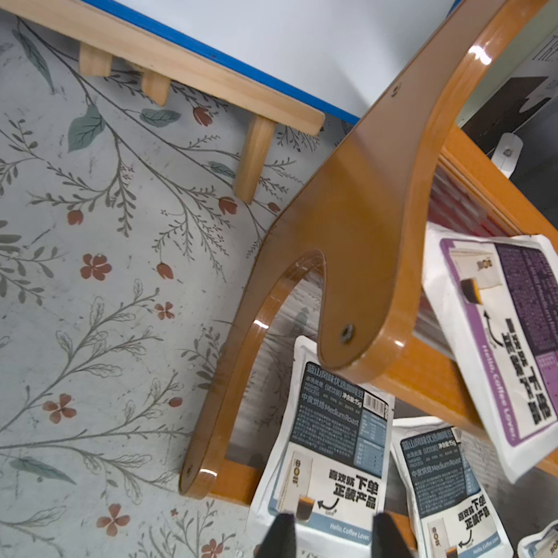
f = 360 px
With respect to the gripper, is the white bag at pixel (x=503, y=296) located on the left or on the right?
right
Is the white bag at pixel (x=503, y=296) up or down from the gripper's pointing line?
up
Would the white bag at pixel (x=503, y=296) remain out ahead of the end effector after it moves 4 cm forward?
yep
